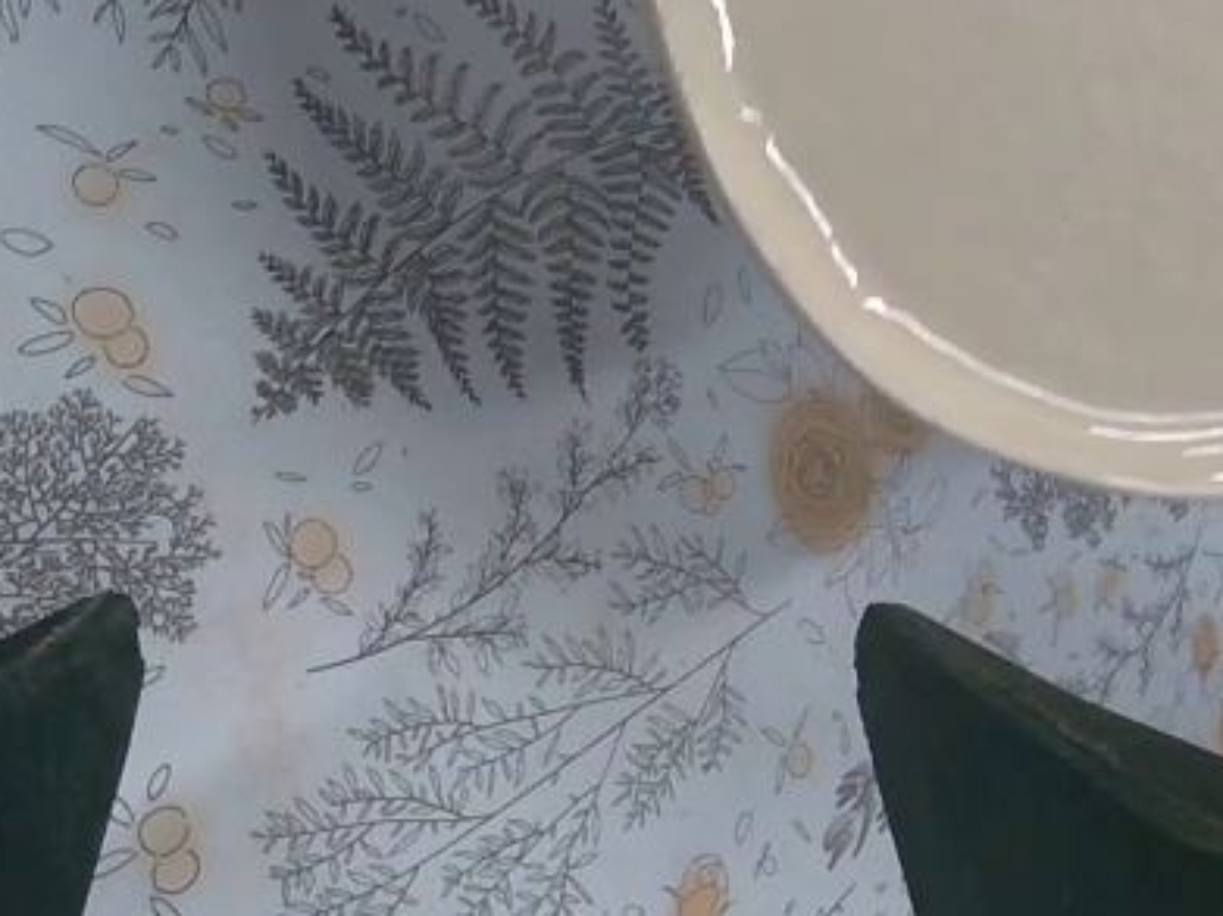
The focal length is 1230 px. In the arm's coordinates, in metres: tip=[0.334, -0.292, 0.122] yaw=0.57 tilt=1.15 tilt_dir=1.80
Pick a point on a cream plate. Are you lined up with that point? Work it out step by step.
Cream plate: at (1105, 104)
Going straight down, the gripper lands at: (183, 648)
Error right in the picture ≈ 0.079 m
Error up in the picture ≈ 0.077 m
Picture right, in the arm's axes = (cos(yaw), sin(yaw)) = (cos(0.57), sin(0.57)) = (0.842, 0.540)
Picture up, in the arm's axes = (-sin(yaw), cos(yaw)) = (-0.540, 0.842)
Move = error right · picture right + error up · picture up = 0.079 · (0.842, 0.540) + 0.077 · (-0.540, 0.842) = (0.025, 0.107) m
New position = tip + move = (0.334, -0.292) + (0.025, 0.107) = (0.359, -0.185) m
Length of the move = √(0.025² + 0.107²) = 0.110 m
Lined up (within 0.02 m)? 0.110 ≥ 0.02, so no
